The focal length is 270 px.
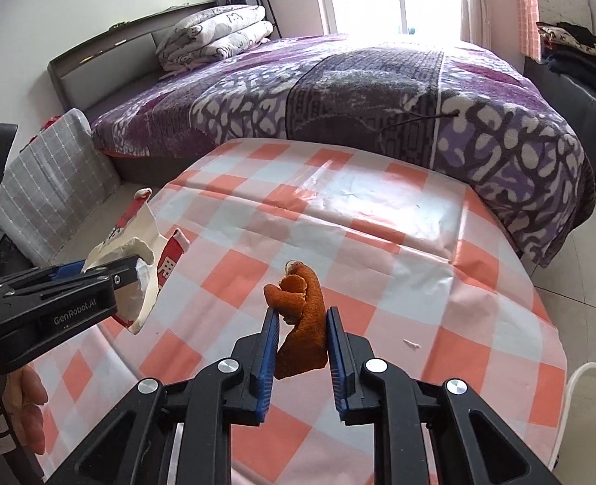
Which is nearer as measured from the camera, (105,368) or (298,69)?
(105,368)

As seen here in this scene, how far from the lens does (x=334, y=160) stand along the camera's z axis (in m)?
0.372

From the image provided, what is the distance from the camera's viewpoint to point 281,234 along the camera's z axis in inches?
11.26

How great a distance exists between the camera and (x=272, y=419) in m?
0.168

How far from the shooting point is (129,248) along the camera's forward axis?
5.99 inches

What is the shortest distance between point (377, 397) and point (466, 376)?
0.153 m

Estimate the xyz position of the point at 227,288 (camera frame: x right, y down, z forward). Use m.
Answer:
(-0.071, 0.046, 0.258)

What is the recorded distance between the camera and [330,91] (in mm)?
392

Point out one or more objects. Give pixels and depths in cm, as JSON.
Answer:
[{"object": "cup", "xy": [145, 250], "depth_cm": 15.7}, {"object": "purple blanket", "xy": [390, 91], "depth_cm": 34.9}, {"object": "small white scrap", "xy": [412, 345], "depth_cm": 18.4}]

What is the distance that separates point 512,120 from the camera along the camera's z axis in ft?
0.859

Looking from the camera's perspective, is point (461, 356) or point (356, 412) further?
point (461, 356)

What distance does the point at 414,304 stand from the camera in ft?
0.673

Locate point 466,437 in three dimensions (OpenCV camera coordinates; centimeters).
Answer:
(3.9, 4.5, 3.9)

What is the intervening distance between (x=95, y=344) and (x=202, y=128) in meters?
0.518

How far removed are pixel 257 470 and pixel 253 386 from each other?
0.145m

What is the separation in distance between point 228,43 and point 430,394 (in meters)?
1.758

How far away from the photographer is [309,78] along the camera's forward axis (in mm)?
437
